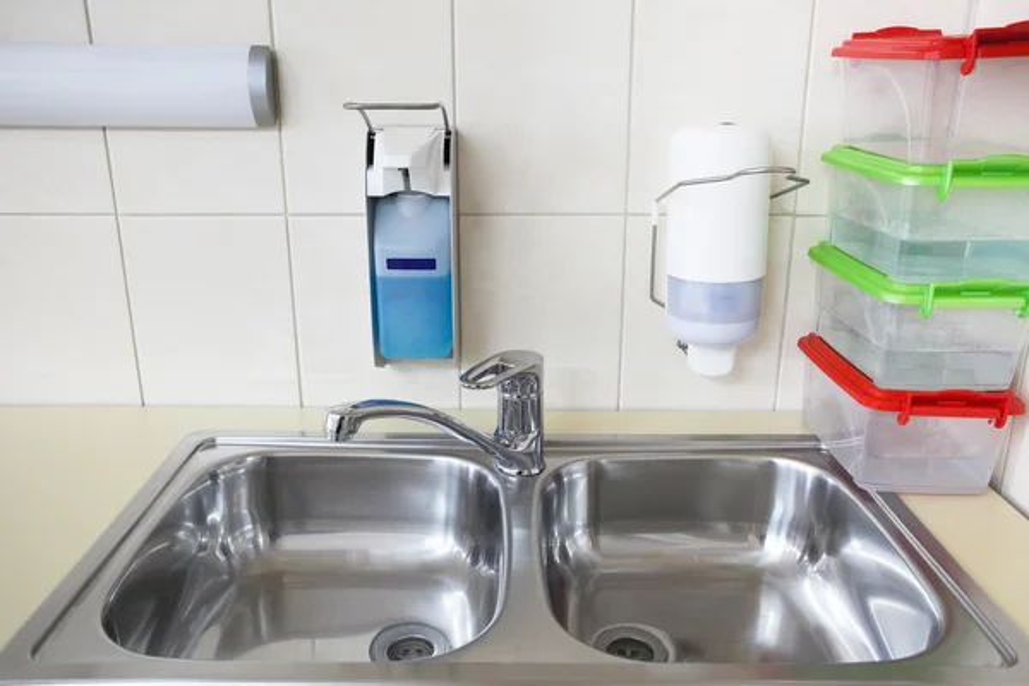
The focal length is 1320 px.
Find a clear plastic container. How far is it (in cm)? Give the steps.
Location: (904, 427)
Edge pixels: (805, 397), (997, 458)
Span in pixels = sqrt((997 - 805)^2 + (458 - 397)^2) = 201 px
Actual span ≈ 21.1 cm
Distance from the camera = focal length * actual span / span in pixels = 1320 * 21.1 / 201 = 138.6 cm
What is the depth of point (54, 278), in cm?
153.1
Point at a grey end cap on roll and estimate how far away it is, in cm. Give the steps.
Location: (263, 84)
Edge pixels: (258, 45), (266, 126)
Span in pixels = sqrt((266 - 258)^2 + (126 - 45)^2) = 81 px
Actual span ≈ 8.8 cm
Distance from the camera = focal length * actual span / span in pixels = 1320 * 8.8 / 81 = 143.4 cm
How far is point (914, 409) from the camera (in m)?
1.33
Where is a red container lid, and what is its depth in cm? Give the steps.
Location: (909, 398)
Edge pixels: (798, 345), (1022, 414)
Span in pixels = sqrt((1022 - 798)^2 + (414 - 345)^2) = 234 px
Actual span ≈ 23.8 cm
Distance from the camera = focal length * actual span / span in pixels = 1320 * 23.8 / 234 = 134.3 cm
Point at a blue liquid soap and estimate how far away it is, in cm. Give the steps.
Location: (414, 276)
Edge pixels: (410, 194), (415, 359)
Span in pixels = sqrt((415 - 410)^2 + (359 - 194)^2) = 165 px
Actual span ≈ 17.9 cm
Distance from the camera = focal length * actual span / span in pixels = 1320 * 17.9 / 165 = 143.2 cm
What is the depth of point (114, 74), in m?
1.42
